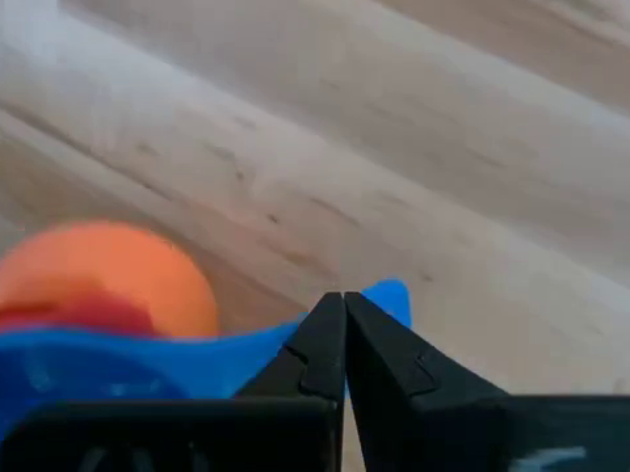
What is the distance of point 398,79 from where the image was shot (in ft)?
0.441

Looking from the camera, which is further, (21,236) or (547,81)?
(21,236)

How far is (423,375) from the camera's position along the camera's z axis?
65 millimetres

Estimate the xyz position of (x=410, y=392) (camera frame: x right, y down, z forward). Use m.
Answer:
(0.013, 0.022, 0.060)

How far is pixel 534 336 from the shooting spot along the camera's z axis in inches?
5.62

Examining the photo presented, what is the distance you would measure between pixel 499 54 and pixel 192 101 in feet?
0.334

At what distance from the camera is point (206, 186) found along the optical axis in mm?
157

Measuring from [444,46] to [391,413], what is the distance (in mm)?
110

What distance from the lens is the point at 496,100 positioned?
0.425 ft

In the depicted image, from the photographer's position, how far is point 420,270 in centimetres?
14.6

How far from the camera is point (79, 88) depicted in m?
0.160

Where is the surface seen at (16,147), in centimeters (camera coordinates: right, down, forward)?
(-12.4, -3.7, 17.2)

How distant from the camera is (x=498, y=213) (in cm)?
13.7

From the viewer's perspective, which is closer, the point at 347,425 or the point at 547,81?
the point at 547,81

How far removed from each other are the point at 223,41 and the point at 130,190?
0.220 feet

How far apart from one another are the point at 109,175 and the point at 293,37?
0.088m

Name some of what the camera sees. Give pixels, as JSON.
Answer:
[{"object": "blue bowl", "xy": [50, 380]}]

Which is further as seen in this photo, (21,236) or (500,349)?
(21,236)
